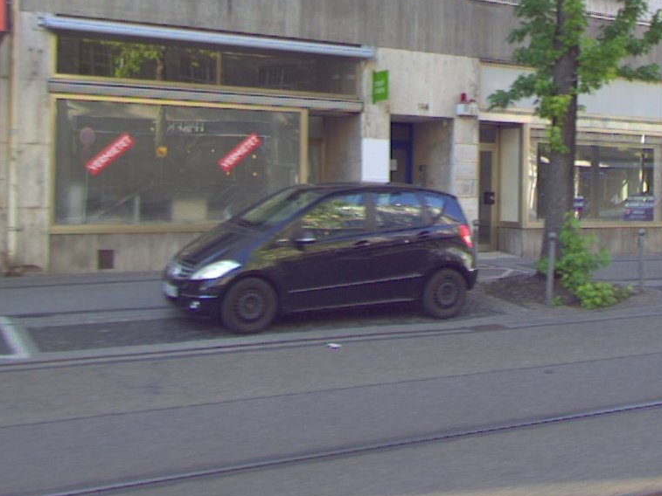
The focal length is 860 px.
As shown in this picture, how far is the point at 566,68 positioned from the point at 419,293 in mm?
4026

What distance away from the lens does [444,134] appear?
16.5 m

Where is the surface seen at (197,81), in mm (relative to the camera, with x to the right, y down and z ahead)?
(-2175, -2628, 14244)

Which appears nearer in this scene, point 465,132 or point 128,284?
point 128,284

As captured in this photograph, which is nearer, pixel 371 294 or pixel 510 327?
pixel 510 327

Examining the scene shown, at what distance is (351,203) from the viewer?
1058 centimetres

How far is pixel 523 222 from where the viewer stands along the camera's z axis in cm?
1731

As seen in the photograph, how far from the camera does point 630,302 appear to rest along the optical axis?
10.7 metres

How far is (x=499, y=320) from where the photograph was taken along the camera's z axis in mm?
9223

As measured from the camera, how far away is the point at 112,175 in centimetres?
1430

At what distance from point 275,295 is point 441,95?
7.27m

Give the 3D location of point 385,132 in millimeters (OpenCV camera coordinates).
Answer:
(1141, -2293, 17624)

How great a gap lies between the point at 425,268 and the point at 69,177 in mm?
6701

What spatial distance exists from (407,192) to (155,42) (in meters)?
7.84

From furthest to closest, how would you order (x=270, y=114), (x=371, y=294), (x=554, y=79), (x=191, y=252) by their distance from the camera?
(x=270, y=114) > (x=554, y=79) > (x=371, y=294) > (x=191, y=252)

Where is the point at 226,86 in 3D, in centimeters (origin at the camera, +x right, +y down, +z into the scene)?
(-174, -260, 1452)

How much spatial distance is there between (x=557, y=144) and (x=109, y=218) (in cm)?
701

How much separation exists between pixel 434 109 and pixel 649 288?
646 cm

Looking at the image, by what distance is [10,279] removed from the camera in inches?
441

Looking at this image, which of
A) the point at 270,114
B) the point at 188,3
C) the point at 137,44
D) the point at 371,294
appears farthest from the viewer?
the point at 137,44

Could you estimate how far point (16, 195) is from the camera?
1324cm

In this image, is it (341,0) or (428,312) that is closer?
(428,312)

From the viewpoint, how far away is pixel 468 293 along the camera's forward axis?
1100cm
